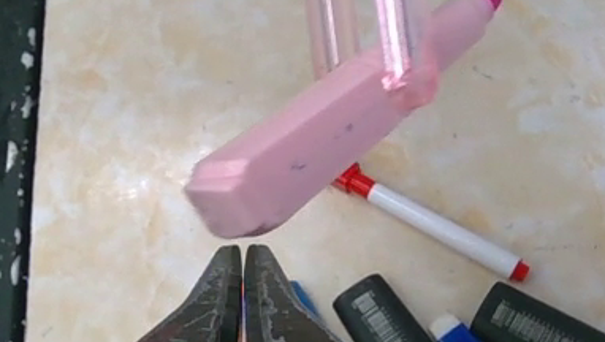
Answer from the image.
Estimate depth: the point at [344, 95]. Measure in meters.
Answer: 0.112 m
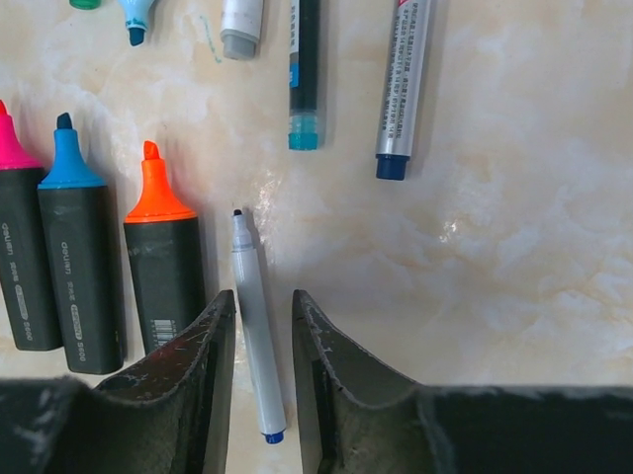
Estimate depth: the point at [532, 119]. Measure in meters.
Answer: 0.133 m
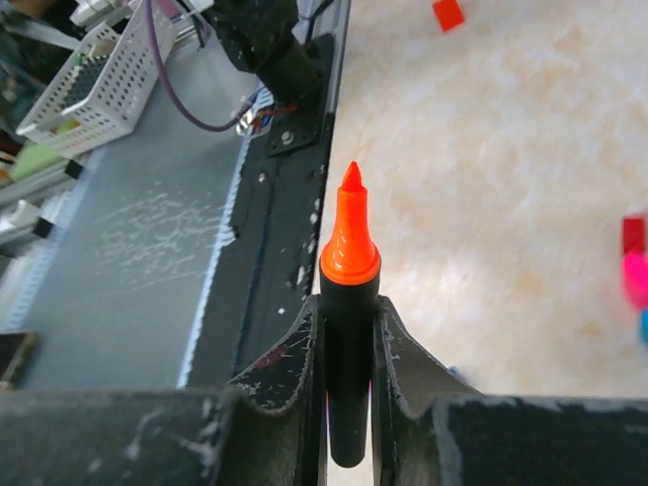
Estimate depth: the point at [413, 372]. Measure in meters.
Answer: 0.082 m
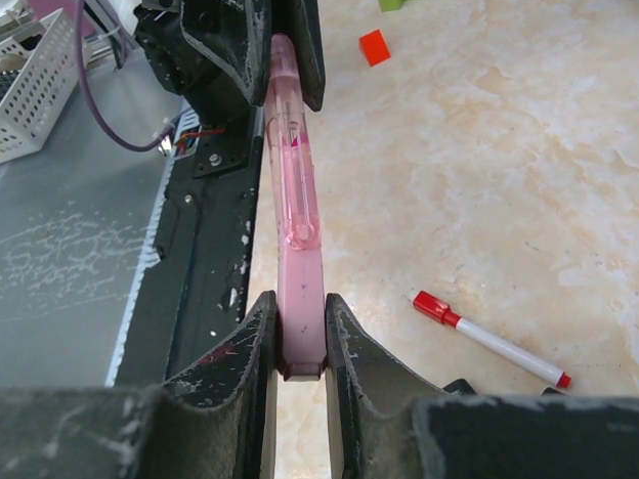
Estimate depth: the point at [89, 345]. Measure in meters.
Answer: 0.416 m
